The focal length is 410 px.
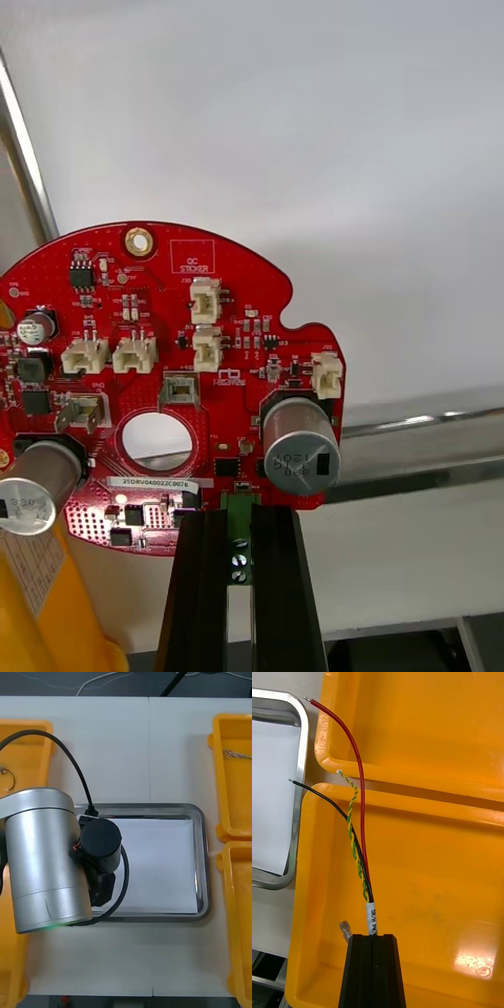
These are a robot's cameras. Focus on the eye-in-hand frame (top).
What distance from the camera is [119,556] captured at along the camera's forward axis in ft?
0.79

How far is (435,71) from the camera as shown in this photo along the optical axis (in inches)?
6.06

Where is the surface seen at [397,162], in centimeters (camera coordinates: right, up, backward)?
(6.2, 6.6, -16.5)

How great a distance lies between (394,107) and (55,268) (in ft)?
0.46

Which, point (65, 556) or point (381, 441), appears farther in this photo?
point (65, 556)

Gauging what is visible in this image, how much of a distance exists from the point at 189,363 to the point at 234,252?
29 mm

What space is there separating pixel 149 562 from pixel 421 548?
0.522 ft

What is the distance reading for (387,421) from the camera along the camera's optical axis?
0.671 ft

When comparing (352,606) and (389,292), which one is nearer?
(389,292)

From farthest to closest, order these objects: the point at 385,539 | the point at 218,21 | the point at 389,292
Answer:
the point at 385,539 → the point at 389,292 → the point at 218,21

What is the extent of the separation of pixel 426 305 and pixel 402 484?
81 millimetres

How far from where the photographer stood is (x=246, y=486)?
11.1 centimetres

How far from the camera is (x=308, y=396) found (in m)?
0.10

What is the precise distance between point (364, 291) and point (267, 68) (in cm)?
9.8

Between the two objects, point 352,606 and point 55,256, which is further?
point 352,606

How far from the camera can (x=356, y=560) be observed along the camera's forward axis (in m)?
0.24

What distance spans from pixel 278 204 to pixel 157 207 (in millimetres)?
51

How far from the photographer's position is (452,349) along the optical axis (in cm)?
19.1

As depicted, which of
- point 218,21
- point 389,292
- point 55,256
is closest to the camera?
point 55,256

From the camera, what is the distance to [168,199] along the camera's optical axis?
0.561 feet

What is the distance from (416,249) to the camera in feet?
0.58

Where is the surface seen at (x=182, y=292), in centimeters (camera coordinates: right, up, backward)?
(-1.4, 0.8, -9.6)

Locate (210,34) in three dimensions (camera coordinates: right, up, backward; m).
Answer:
(-0.012, 0.108, -0.151)
